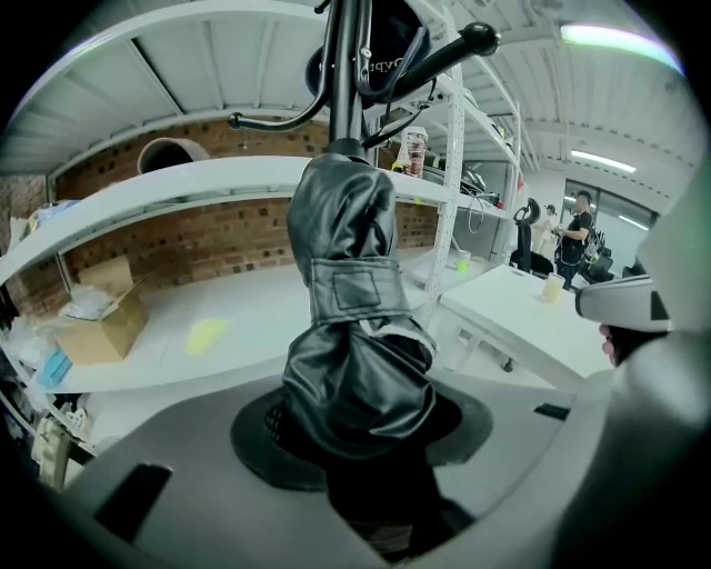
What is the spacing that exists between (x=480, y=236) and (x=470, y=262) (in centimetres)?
45.0

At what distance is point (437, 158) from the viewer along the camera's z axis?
30.67 inches

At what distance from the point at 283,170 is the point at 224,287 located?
67.7 cm

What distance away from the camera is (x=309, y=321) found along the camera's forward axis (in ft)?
1.697

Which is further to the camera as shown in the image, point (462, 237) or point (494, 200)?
point (462, 237)

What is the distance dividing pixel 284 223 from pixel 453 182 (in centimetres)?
84.1

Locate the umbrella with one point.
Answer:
(350, 333)

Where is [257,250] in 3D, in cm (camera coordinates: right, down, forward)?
(-56.2, -17.9, 84.7)

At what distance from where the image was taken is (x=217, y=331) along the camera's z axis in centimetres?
41.2

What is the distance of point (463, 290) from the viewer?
0.397m

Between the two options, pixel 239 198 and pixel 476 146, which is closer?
pixel 239 198

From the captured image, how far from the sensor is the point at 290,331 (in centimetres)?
46.8

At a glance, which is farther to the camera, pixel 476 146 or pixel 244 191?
pixel 476 146

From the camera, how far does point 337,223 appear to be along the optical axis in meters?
0.074

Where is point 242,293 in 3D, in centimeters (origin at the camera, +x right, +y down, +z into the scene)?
(-49.0, 4.8, 63.3)

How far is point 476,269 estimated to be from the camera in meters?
0.996

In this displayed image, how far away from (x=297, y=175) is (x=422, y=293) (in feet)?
2.087

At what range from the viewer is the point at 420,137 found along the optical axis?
42.5 centimetres
